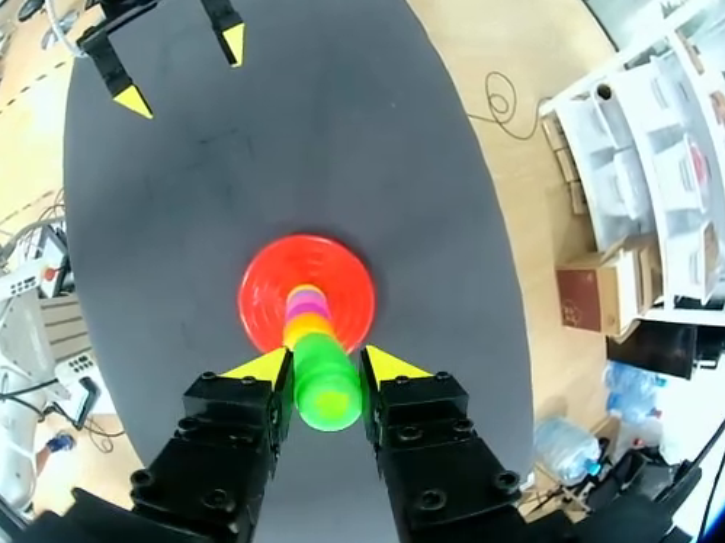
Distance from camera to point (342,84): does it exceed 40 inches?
No.
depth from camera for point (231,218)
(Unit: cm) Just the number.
37.2
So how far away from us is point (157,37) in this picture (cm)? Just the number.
32.6
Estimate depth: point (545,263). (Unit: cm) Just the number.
130.5
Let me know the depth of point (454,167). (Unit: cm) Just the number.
42.1
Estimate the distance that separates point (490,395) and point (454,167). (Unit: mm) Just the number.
365
